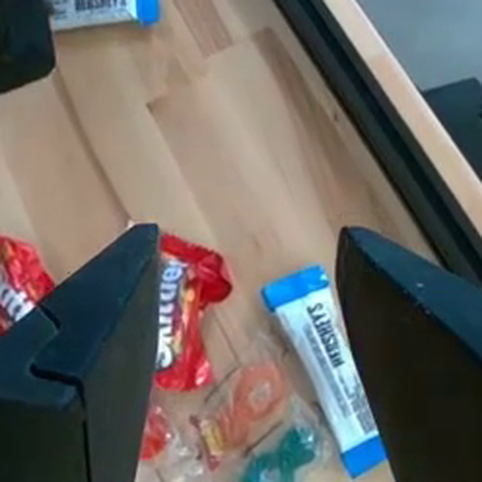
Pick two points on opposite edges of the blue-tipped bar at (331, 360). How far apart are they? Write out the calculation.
True span: about 9.4 cm
Endpoints: (289, 274), (380, 461)
Apparent span = sqrt((380 - 289)^2 + (461 - 274)^2) = 208 px
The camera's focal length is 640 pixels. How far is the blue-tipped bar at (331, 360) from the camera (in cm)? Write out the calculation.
Depth = focal length * true span / apparent span = 640 * 9.4 / 208 = 28.9 cm
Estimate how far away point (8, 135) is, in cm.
37.1
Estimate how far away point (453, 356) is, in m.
0.071
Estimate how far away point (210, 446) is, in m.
0.304
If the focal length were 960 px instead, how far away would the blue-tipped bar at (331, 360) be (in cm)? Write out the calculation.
Depth = focal length * true span / apparent span = 960 * 9.4 / 208 = 43.4 cm
